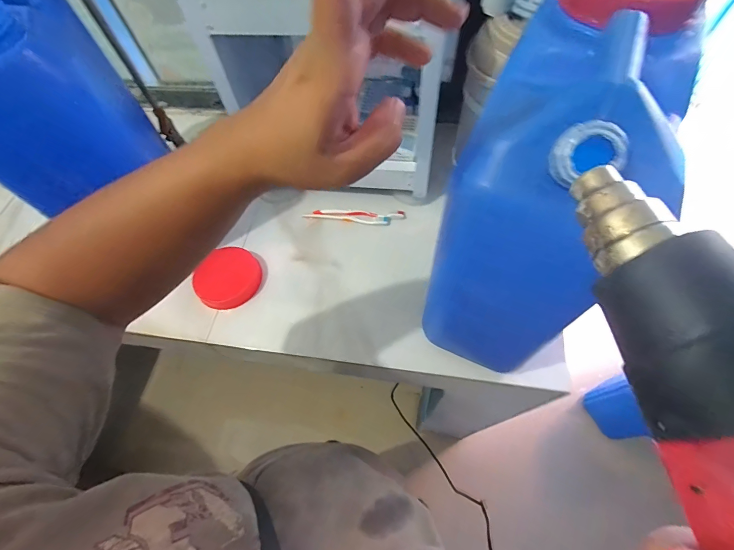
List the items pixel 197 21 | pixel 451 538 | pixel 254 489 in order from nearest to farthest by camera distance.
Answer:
pixel 254 489 < pixel 197 21 < pixel 451 538

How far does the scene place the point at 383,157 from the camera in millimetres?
214

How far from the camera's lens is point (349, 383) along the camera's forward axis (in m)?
1.493

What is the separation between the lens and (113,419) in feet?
3.938

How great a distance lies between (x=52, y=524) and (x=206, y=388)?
1.505 meters

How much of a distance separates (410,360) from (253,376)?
120.7cm

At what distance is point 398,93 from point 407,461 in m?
1.200

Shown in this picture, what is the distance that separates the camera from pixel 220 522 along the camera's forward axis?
0.752 feet

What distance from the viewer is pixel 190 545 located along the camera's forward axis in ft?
0.679

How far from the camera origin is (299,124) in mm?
190

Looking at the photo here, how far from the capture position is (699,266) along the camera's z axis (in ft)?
0.441

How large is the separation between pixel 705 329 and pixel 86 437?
34.3cm

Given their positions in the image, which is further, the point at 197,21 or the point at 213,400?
the point at 213,400

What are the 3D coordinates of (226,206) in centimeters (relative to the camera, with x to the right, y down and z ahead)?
(-10.5, -5.1, 25.5)

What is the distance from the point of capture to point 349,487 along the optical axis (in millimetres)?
353

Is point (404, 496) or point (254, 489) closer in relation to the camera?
point (254, 489)

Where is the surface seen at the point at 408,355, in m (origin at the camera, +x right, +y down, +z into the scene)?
(0.067, 0.131, 0.558)

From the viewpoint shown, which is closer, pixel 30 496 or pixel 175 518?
pixel 30 496

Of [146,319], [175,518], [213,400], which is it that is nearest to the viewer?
[175,518]

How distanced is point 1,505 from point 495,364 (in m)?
0.491

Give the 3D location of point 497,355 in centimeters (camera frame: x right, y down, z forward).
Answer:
(18.4, 11.3, 47.9)

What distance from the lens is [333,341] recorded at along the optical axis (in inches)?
22.98

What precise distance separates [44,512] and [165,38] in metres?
0.957
